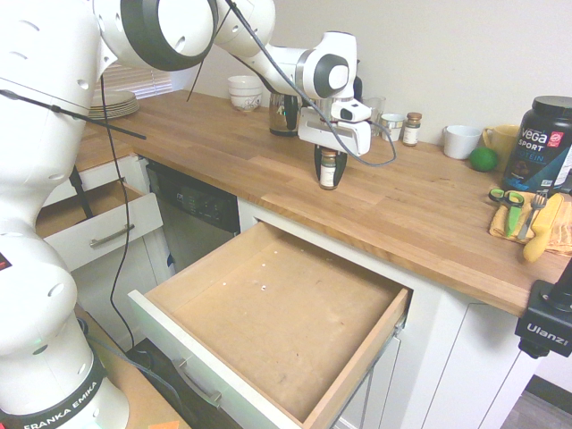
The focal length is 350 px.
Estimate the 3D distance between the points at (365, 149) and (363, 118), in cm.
7.1
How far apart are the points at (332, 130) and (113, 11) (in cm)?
55.7
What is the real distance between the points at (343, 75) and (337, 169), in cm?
23.1
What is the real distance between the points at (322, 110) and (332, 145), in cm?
8.9
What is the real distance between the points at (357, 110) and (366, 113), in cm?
2.4
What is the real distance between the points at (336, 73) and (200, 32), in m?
0.386
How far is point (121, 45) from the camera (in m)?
0.373
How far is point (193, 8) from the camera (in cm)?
35.0
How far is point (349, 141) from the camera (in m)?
0.799
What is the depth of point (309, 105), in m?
0.866
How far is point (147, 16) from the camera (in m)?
0.332
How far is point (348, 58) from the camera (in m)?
0.731
